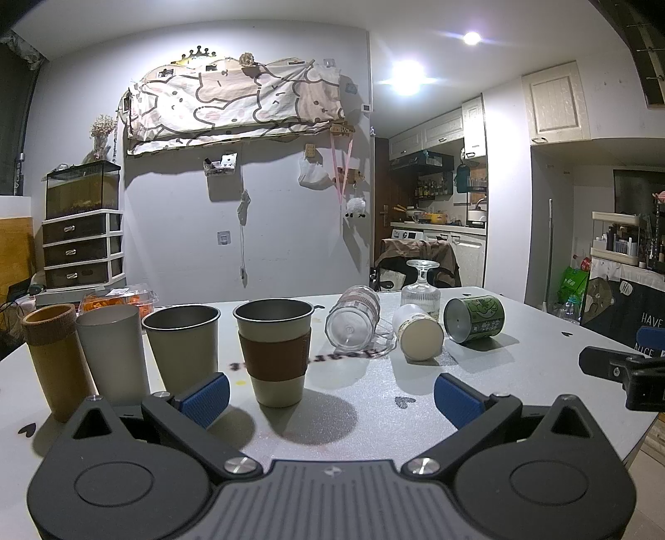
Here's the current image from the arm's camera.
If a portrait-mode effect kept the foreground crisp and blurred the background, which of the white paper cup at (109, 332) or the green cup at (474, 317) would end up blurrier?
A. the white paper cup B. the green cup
B
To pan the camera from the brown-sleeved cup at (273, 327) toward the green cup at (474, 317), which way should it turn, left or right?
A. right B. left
A
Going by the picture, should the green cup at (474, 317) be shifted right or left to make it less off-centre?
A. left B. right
A
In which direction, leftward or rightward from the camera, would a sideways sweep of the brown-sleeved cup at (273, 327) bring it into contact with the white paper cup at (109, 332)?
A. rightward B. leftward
B
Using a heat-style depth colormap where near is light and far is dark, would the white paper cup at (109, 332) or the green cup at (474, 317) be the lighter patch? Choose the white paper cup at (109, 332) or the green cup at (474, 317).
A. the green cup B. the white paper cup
B
